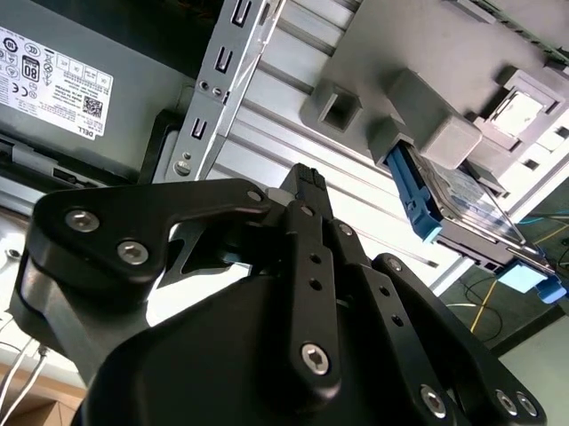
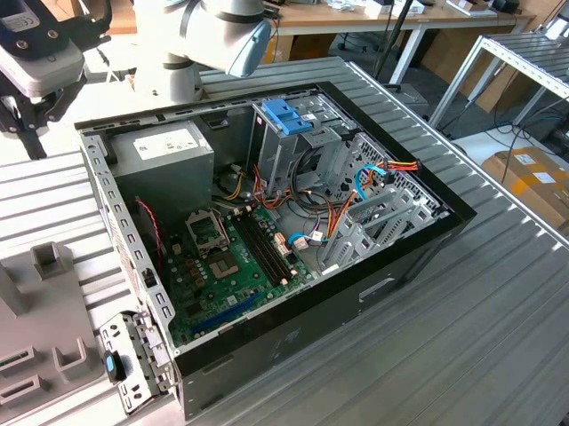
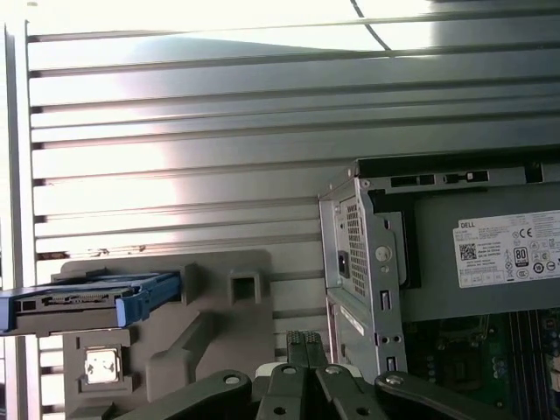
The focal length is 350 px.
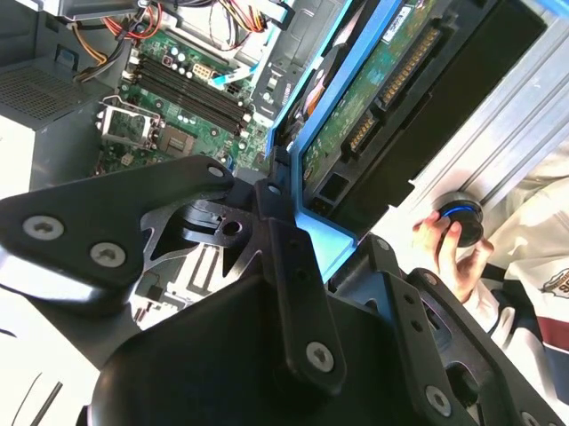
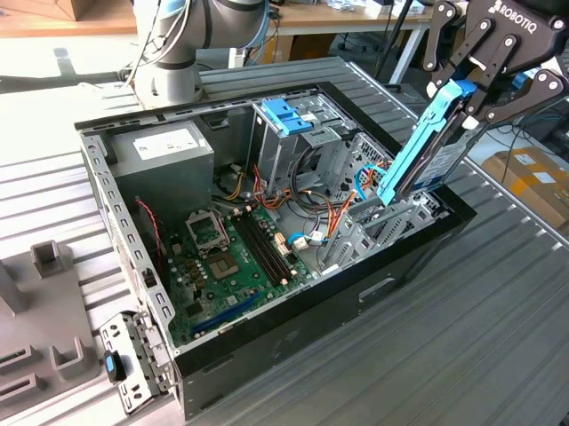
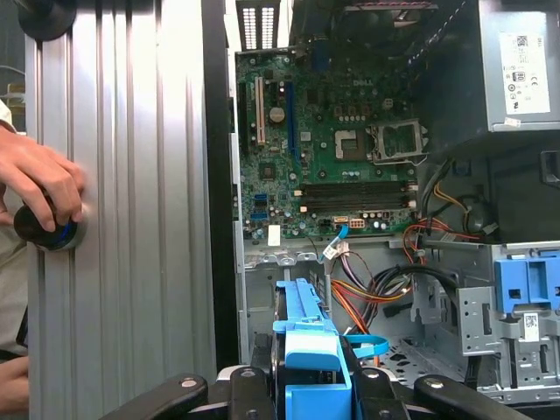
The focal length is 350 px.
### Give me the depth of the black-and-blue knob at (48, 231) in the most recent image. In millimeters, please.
402 millimeters.

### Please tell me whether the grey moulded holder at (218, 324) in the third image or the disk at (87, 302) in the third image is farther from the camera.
The grey moulded holder.

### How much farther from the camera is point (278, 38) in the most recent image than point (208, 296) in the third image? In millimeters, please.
65 millimeters.

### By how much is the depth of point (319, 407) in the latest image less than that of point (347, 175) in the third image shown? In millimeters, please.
122 millimeters.

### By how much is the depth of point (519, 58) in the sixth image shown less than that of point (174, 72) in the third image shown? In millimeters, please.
57 millimeters.

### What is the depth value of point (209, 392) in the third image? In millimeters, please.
96 millimeters.

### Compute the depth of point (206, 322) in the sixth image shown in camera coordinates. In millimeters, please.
460 millimeters.

